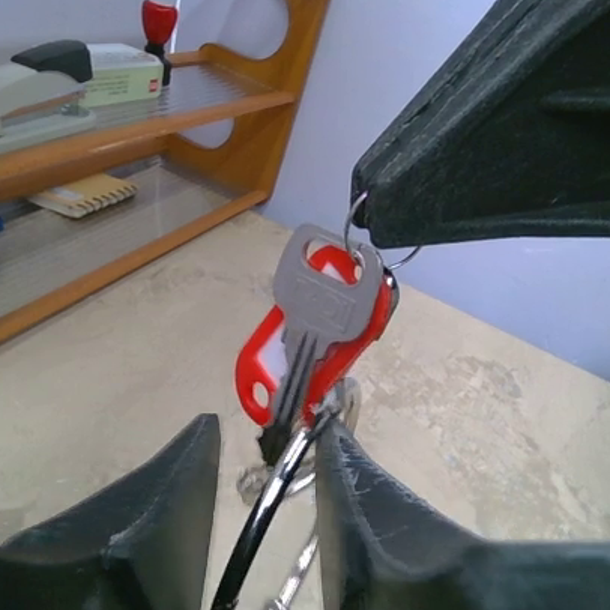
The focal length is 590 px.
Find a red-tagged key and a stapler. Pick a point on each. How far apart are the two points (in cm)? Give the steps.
Red-tagged key: at (263, 364), depth ≈ 13.1 cm
Stapler: at (23, 104), depth ≈ 40.8 cm
Gap across the image ≈ 24.9 cm
Depth gap = 40.8 − 13.1 = 27.7 cm
Distance = √(gap across the image² + depth gap²) = √(24.9² + 27.7²) = 37.2 cm
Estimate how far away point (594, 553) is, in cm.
3.4
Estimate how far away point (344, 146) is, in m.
0.73
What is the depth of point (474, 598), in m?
0.03
